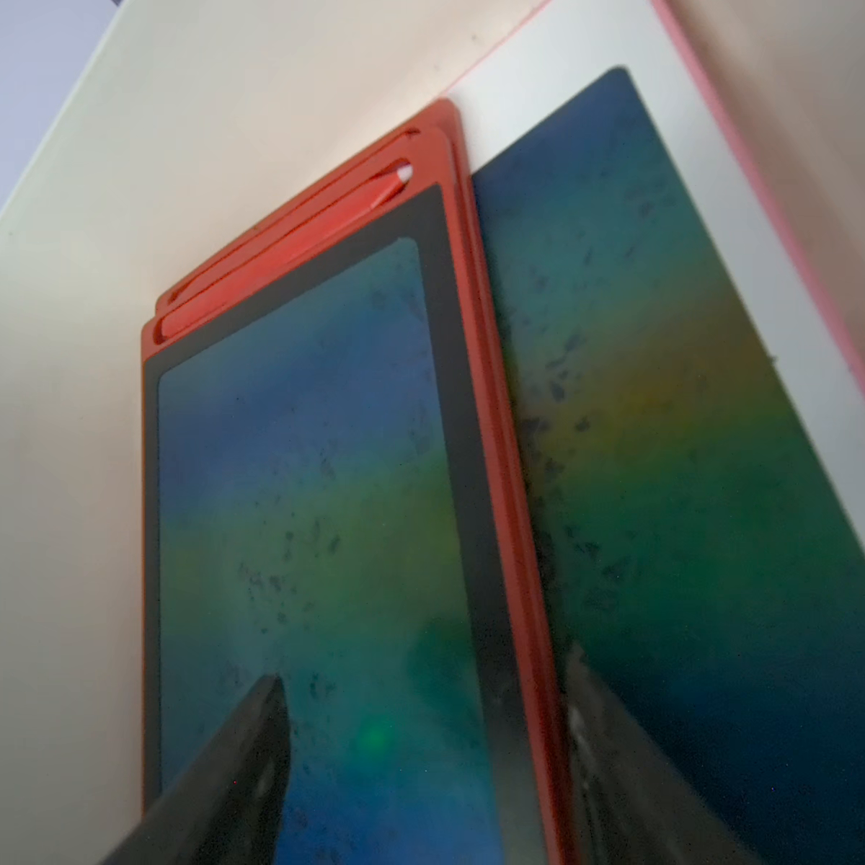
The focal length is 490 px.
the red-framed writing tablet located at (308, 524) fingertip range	6.2 centimeters
